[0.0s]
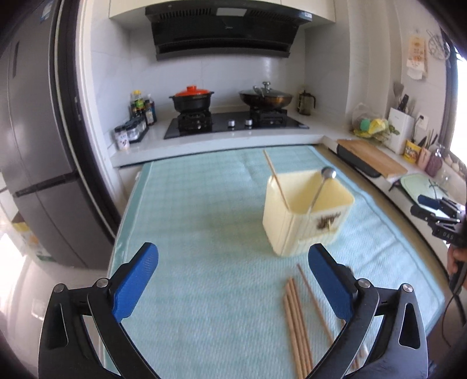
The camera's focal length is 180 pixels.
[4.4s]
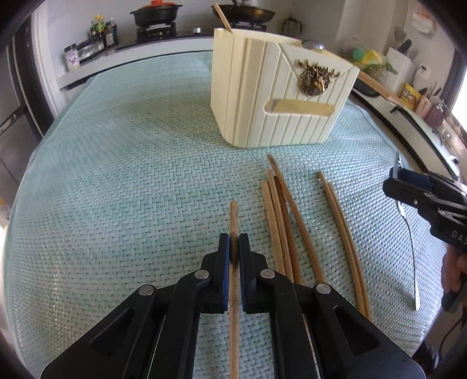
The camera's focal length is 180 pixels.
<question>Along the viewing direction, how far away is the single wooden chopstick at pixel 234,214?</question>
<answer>14.5 cm.</answer>
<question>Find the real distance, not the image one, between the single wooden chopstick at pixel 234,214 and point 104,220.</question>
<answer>12.3 cm.</answer>
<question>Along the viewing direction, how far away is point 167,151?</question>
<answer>19.4 cm.</answer>
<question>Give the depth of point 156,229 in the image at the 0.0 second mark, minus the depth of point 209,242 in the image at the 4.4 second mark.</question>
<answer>27.3 cm.</answer>
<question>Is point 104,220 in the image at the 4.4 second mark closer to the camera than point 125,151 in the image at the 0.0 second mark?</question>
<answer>Yes.</answer>
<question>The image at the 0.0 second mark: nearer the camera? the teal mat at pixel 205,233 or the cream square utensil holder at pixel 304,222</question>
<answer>The cream square utensil holder.</answer>
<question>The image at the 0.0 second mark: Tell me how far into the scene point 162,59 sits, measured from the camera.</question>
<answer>82.4 cm.</answer>
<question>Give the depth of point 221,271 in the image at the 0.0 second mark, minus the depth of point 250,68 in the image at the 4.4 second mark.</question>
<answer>20.5 cm.</answer>
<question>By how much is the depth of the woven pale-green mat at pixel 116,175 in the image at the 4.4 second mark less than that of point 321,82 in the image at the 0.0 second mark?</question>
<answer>78.5 cm.</answer>
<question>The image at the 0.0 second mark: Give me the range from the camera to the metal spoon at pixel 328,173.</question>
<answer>36.9 cm.</answer>
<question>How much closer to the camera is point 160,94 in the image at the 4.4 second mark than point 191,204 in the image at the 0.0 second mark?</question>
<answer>21.5 cm.</answer>
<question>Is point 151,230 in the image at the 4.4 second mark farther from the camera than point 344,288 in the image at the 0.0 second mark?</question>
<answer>Yes.</answer>
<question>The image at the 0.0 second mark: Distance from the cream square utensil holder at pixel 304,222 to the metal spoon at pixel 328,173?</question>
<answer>16.3 cm.</answer>
